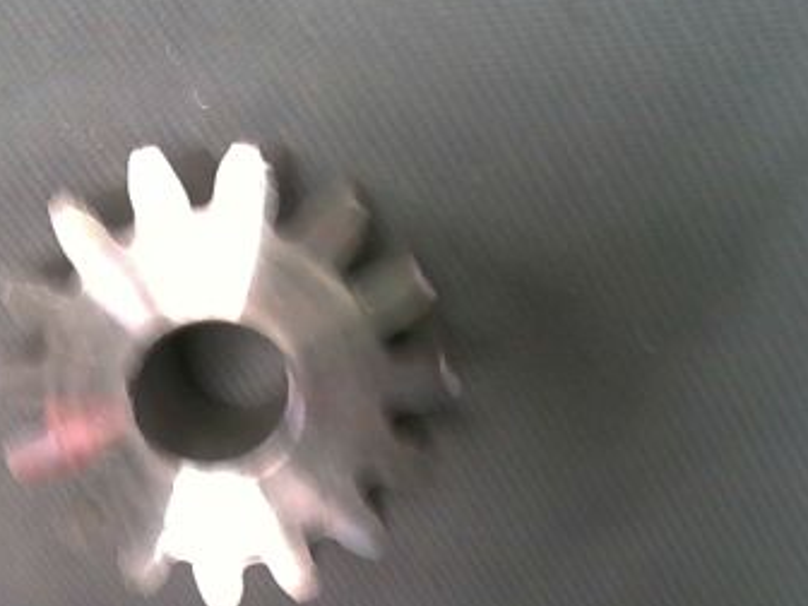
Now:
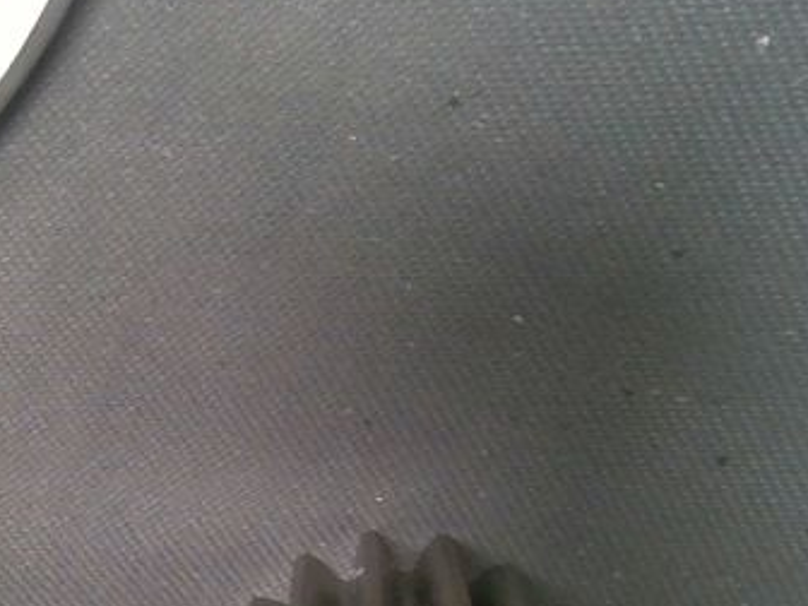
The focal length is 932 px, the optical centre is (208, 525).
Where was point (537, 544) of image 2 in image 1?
[381, 145]
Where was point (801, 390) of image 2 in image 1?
out of view
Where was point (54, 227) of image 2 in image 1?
out of view
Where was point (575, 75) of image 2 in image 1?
out of view
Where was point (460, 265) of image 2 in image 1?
out of view
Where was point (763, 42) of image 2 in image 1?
out of view
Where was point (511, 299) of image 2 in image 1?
out of view
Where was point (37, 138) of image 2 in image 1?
out of view
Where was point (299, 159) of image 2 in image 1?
out of view
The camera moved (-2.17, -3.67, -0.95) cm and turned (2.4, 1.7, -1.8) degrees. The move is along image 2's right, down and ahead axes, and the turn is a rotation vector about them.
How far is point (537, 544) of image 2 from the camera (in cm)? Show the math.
Match in image 1: (381, 145)
Lens distortion: small
Without the rotation = (381, 145) rotated by (-2.4, -1.7, 1.8) degrees = (361, 197)
Disparity in y = 197 - 544 = -347 px
Pixels from centre = 197 - 525 = -328 px
Depth = (focal length * move down - pixels from centre * move ahead) / disparity = (932 * (-3.67) - (-328) * (-0.95)) / (-347) = (-3420.44 - 311.6) / (-347) = -3732.04 / (-347) = 10.8 cm
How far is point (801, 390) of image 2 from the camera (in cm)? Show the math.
Match in image 1: out of view, so can't triangulate
Estimated depth ≈ 9.7 cm
